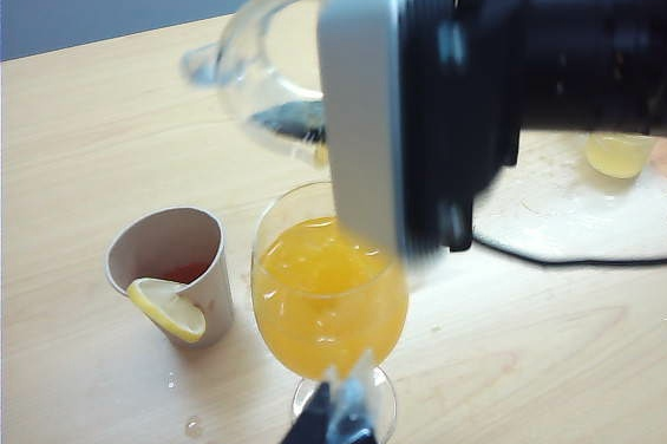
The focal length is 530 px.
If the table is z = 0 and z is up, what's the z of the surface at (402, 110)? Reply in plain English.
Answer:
It's 314 mm up.
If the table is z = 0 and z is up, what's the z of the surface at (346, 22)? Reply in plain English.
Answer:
It's 329 mm up.
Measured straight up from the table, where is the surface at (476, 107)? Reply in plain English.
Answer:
Its height is 308 mm.
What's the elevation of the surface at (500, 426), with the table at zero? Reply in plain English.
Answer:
It's 0 mm up.
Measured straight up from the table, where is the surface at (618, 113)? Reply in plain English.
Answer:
It's 270 mm up.
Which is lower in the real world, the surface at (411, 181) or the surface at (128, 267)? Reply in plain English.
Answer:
It's the surface at (128, 267).
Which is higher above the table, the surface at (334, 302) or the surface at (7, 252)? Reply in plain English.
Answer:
It's the surface at (334, 302).
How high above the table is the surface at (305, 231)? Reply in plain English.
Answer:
Its height is 175 mm.
